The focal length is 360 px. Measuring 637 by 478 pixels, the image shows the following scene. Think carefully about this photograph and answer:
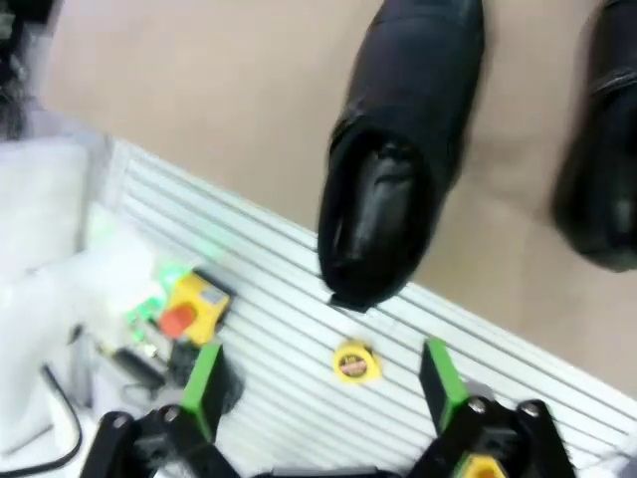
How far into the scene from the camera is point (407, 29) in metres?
0.203

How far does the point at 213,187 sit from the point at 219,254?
0.316 feet

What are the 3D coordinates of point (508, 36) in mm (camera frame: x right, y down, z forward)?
(144, -159, 217)

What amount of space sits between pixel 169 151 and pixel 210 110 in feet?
0.207

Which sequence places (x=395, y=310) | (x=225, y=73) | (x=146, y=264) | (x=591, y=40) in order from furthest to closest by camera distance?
(x=146, y=264) > (x=395, y=310) > (x=225, y=73) > (x=591, y=40)

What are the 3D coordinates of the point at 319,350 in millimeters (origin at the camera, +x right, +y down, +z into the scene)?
(1, 150, 501)

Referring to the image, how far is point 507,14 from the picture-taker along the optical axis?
212 mm

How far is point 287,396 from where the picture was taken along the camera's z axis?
21.46 inches

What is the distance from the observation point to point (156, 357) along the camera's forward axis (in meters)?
0.550

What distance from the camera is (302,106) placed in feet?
0.926

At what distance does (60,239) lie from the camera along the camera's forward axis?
1456 mm

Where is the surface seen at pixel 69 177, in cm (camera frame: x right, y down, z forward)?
(-117.2, -31.3, 139.5)

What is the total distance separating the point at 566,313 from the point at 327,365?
13.36 inches

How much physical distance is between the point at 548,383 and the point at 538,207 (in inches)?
12.20

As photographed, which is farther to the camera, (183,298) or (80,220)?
(80,220)

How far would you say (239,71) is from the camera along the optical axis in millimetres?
290

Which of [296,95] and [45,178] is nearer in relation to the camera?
[296,95]

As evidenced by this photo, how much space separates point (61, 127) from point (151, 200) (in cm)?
174.1

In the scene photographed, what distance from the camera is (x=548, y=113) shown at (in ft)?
0.733

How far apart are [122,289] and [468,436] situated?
0.506 metres

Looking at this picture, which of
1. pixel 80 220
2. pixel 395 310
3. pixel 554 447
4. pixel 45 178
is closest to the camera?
pixel 554 447

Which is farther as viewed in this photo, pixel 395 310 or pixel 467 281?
pixel 395 310

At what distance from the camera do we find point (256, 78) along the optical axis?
287 millimetres
